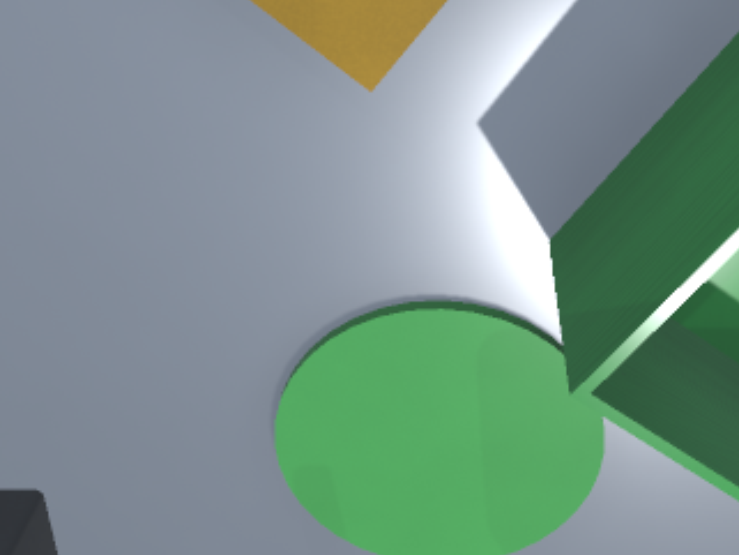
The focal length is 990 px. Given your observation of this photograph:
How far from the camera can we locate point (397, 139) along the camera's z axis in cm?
22.5

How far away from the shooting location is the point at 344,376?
0.26m

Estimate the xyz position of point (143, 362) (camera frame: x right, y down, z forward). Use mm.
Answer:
(-58, 22, 264)

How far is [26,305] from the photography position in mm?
258

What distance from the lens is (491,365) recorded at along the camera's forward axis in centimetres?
25.0

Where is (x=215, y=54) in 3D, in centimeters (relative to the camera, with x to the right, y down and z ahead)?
(-3.3, -4.9, 21.8)

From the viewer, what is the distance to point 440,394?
0.26 metres

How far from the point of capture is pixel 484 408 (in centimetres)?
25.7

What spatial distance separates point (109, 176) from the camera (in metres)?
0.24

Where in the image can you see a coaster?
(438,434)

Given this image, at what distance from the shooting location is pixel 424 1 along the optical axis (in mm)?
162
